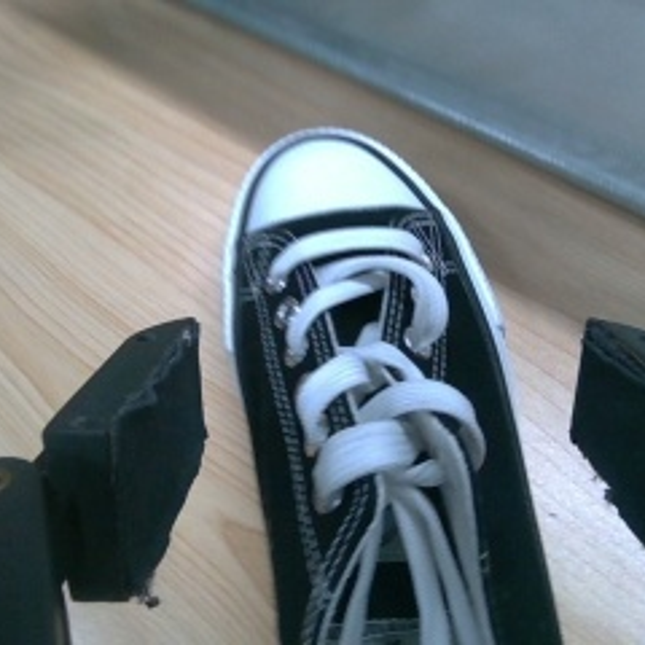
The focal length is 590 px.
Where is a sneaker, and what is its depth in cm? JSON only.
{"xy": [364, 334], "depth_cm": 16.1}
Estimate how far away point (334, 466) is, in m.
0.137
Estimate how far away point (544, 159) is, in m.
0.250
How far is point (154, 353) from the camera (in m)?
0.087
